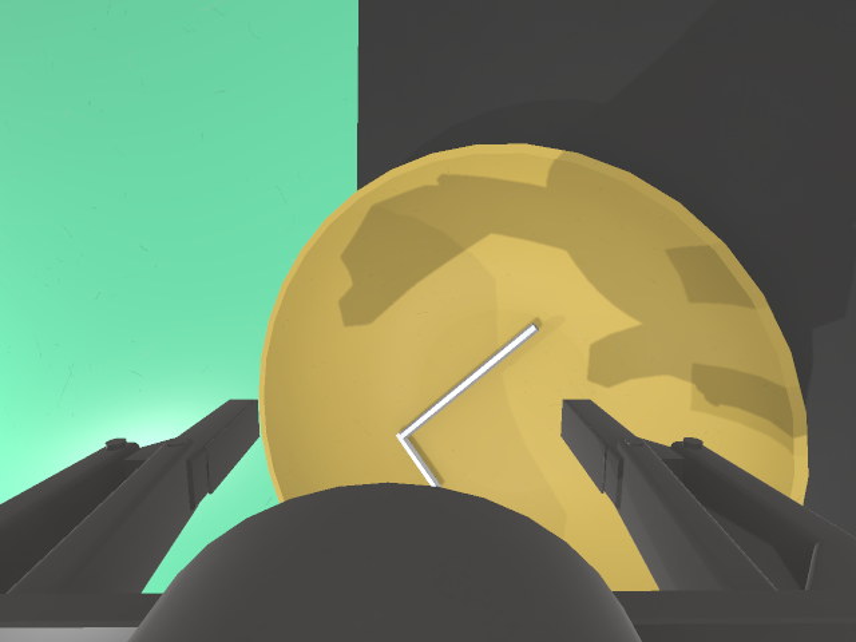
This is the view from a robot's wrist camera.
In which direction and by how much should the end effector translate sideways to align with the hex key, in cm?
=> Right 1.8 cm
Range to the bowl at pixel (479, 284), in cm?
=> 20.6 cm
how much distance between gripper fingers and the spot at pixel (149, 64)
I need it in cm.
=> 28.0 cm
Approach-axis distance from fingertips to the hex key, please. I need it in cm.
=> 4.2 cm
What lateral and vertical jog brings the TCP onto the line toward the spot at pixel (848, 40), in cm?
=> Right 14.2 cm, then up 12.4 cm
